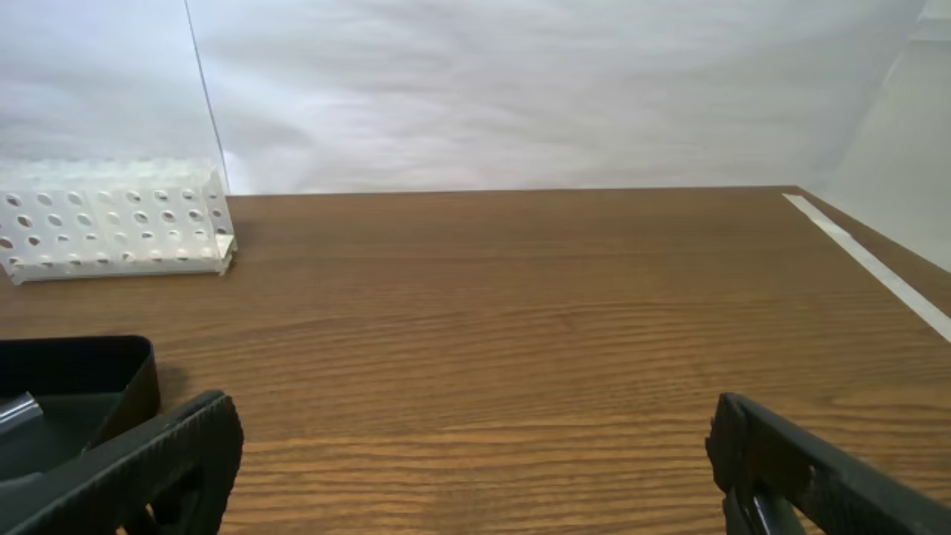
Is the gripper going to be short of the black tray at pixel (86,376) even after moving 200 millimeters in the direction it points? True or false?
false
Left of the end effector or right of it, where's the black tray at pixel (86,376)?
left
